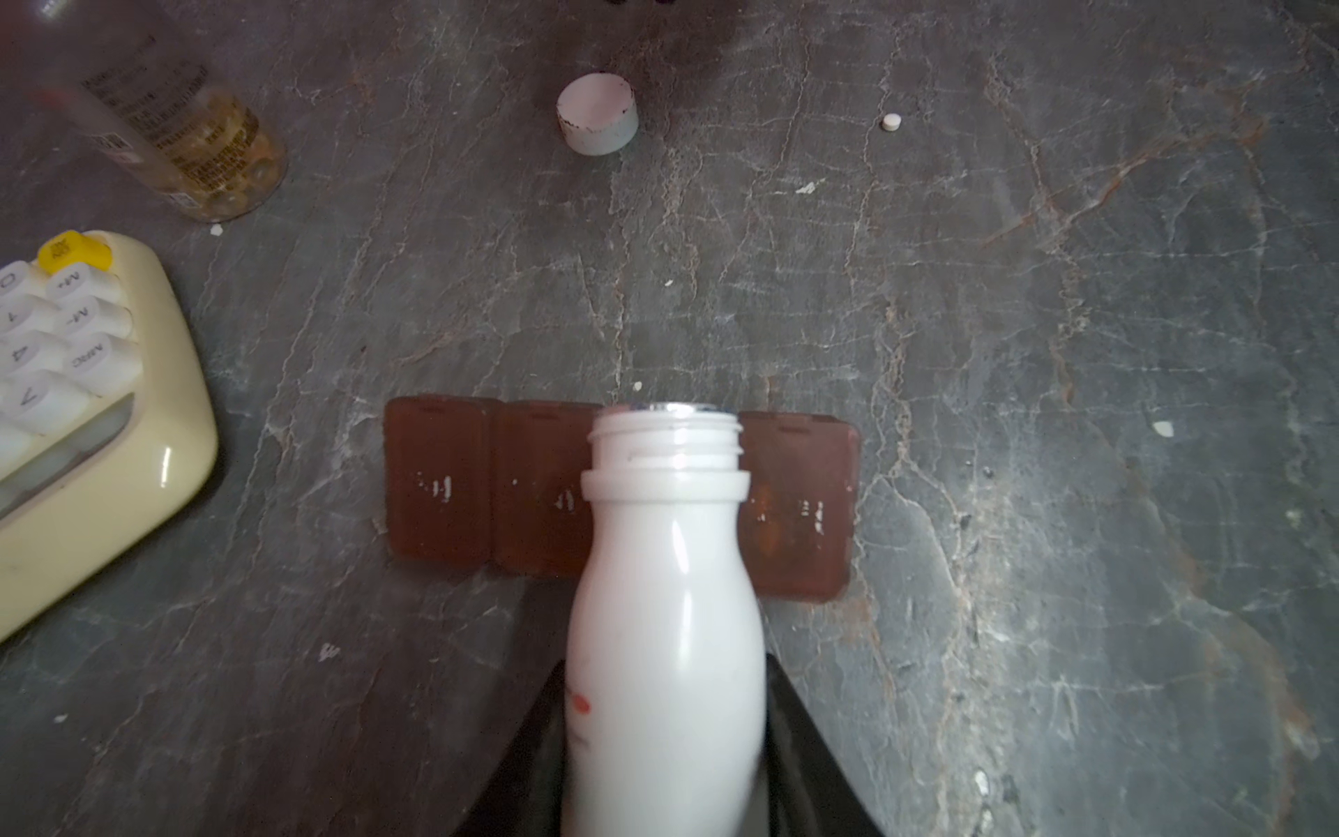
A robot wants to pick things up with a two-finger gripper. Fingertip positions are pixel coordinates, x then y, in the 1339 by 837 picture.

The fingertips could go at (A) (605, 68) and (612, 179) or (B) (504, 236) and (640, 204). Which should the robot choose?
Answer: A

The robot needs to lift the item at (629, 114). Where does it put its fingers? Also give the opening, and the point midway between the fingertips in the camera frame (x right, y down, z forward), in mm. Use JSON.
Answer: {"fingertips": [[538, 139], [662, 105]], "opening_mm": 53, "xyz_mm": [-27, -114, 196]}

